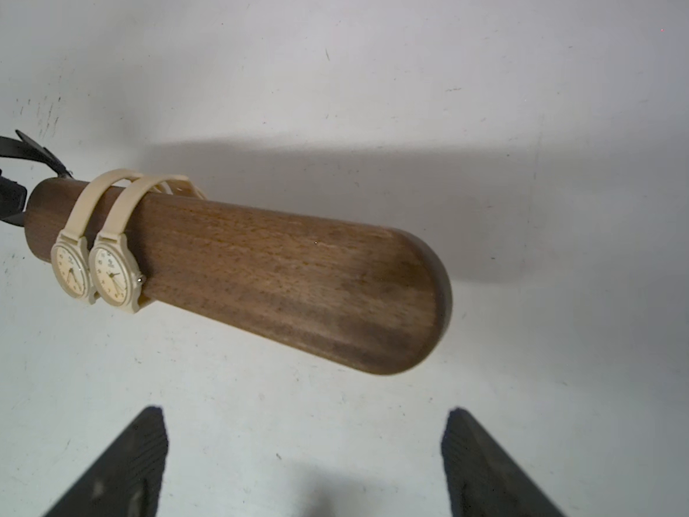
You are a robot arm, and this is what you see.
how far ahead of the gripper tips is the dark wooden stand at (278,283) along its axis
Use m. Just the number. 0.066
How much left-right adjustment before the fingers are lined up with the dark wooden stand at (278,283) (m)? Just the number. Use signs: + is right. -0.009
